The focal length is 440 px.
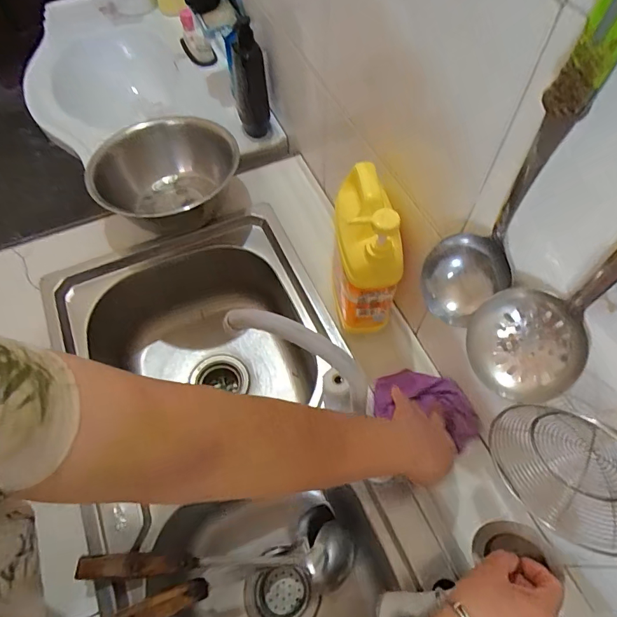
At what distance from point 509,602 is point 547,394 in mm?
179

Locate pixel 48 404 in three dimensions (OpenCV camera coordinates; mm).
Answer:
(-146, 54, 245)

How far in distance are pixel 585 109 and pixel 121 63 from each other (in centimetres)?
123.2

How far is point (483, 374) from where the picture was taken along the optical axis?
393 millimetres

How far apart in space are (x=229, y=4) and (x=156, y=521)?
0.94m

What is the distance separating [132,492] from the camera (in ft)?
0.94

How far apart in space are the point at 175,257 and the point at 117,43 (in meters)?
0.73

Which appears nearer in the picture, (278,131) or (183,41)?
(278,131)

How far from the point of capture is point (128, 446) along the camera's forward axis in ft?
0.90

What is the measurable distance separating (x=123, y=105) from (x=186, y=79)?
0.27 meters

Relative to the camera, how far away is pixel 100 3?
118.4cm

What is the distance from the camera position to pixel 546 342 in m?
0.38

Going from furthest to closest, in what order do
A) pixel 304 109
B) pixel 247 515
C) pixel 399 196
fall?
pixel 304 109
pixel 247 515
pixel 399 196

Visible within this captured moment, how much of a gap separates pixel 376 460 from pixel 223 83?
1.01 meters

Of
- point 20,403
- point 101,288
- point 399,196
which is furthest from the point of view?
point 101,288

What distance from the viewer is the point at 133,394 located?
0.28m

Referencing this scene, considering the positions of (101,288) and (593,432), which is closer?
(593,432)

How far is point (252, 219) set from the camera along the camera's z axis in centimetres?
77.6

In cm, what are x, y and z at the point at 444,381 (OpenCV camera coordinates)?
(18.5, 9.8, 59.0)

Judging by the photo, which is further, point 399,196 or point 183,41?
point 183,41

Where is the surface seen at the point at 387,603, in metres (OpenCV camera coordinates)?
(0.089, 0.333, 0.493)

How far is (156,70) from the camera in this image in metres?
1.15

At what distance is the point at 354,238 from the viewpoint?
1.678 feet
